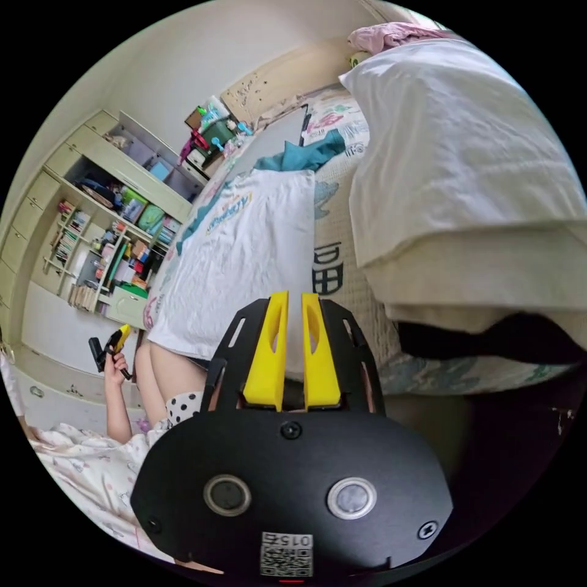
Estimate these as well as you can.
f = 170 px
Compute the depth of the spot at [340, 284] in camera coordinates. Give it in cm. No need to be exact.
Depth: 30 centimeters.
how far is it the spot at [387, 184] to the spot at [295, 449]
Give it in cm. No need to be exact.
About 19 centimeters.
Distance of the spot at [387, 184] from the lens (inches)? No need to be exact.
About 5 inches from the camera.
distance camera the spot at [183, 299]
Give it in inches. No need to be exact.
I'd say 22 inches.
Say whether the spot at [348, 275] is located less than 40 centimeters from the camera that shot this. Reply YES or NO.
YES
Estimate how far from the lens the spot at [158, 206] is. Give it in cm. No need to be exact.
Looks like 241 centimeters.
